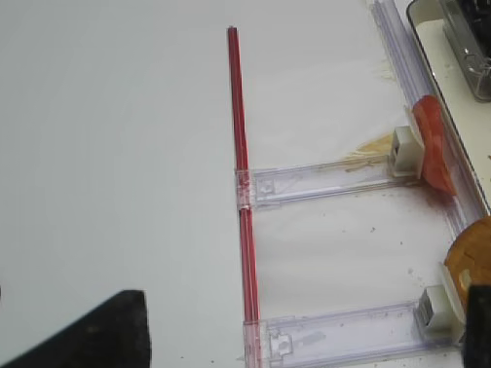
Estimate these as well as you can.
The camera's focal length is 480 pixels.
### Need the left-right offset of the tomato slice at 427,109 wrt the fingertips. Answer in inches.
3.9 inches right

### How far in front of the tool tip does the tomato slice at 427,109 sit along the gripper's pointing direction, ignoring sideways offset, in inches?
approximately 10.9 inches

